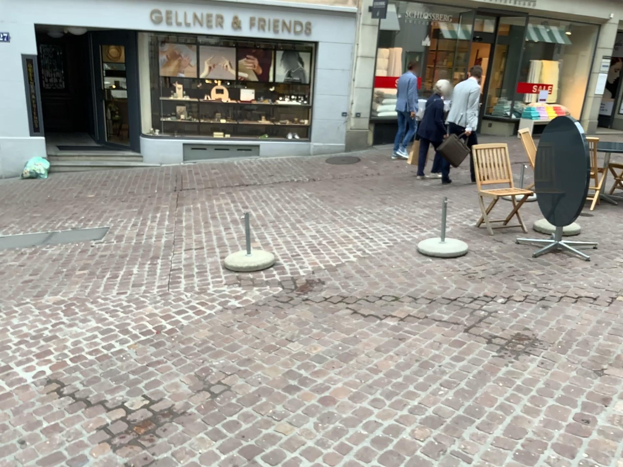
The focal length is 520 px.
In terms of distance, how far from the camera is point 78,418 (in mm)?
2549

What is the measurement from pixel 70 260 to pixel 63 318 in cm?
141

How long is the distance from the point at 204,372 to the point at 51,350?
1.07 meters

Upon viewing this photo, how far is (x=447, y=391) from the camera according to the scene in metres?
2.67

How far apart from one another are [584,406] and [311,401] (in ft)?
4.32

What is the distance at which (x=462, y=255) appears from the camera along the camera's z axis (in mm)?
4832

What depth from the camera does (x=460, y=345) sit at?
3.15 metres

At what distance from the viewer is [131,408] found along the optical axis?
2.61 metres

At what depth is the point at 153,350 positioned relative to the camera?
3.21 meters

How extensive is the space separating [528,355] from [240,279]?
233 cm

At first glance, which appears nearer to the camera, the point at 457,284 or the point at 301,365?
the point at 301,365

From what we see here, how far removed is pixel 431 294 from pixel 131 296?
2323 millimetres

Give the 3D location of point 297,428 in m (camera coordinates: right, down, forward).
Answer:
(-0.04, 0.89, 2.39)

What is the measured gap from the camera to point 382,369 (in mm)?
2904

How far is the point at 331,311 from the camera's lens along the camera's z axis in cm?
372

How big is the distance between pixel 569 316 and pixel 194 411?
100 inches

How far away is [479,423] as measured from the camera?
7.89ft

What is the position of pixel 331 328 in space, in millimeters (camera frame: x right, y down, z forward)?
(162, 624, 3447)

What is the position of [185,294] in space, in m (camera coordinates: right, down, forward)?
(-0.96, 0.48, 4.12)
